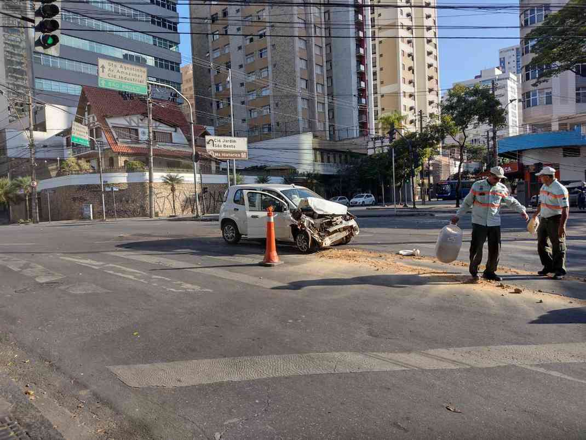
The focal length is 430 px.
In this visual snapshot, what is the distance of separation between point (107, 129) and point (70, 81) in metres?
18.6

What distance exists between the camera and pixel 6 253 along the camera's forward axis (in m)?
11.8

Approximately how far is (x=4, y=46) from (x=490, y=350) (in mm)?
75340

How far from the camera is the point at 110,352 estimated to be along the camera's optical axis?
4344 millimetres

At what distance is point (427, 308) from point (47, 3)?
33.5 feet

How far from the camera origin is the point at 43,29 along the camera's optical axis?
941 cm

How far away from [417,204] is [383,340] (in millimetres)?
49072

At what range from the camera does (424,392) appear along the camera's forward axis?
131 inches

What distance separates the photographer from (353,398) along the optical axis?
3.26 metres

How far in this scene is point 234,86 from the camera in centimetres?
6894

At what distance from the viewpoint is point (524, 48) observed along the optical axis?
139ft

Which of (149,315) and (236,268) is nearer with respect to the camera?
(149,315)

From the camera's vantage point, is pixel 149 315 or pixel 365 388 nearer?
pixel 365 388

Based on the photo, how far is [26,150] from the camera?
163 ft

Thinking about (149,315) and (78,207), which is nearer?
(149,315)

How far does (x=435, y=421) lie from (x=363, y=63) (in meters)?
70.9

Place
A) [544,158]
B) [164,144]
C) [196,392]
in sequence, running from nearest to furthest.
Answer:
1. [196,392]
2. [544,158]
3. [164,144]

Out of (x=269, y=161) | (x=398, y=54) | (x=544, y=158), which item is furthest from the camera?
(x=398, y=54)

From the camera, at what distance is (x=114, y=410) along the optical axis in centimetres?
319

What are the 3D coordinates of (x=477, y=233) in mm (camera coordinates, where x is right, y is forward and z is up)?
(3019, 6965, -215)

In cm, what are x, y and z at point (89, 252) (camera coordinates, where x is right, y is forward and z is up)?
(-553, 1155, -89)

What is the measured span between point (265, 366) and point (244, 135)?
6622 cm

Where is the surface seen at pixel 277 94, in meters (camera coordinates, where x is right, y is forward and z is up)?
(-2.29, 62.38, 18.40)
